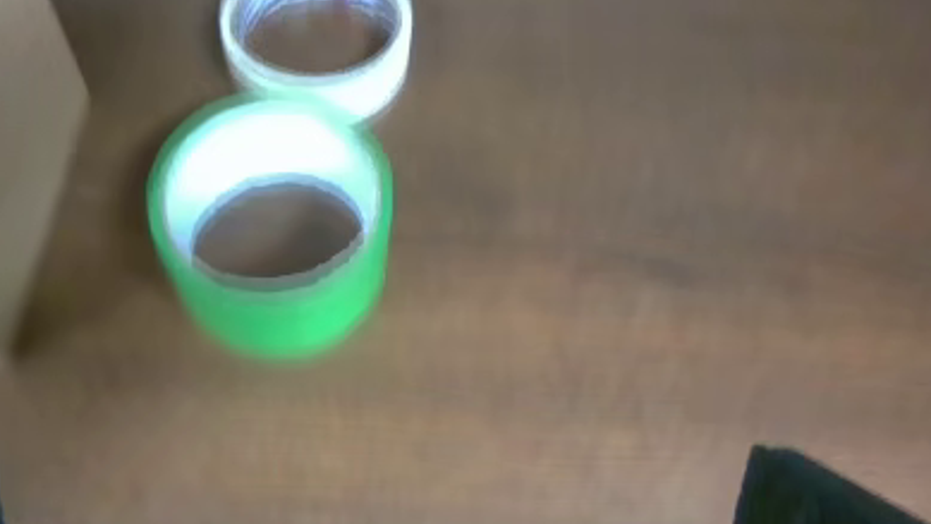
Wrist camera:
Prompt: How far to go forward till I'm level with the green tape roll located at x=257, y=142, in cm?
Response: 22.8

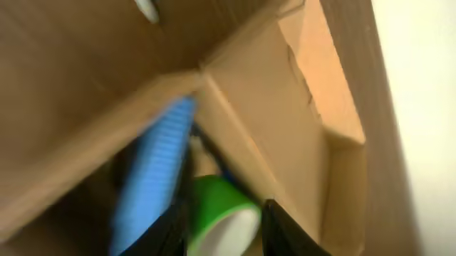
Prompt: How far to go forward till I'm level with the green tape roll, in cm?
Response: 7.0

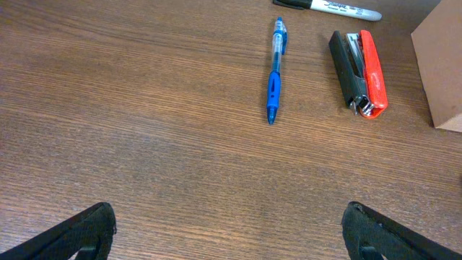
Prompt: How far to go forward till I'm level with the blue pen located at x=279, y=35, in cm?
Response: 20.6

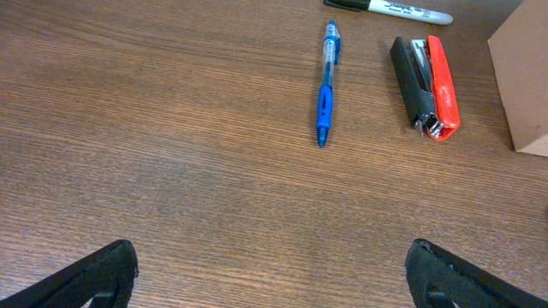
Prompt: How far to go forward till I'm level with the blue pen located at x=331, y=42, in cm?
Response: 20.5

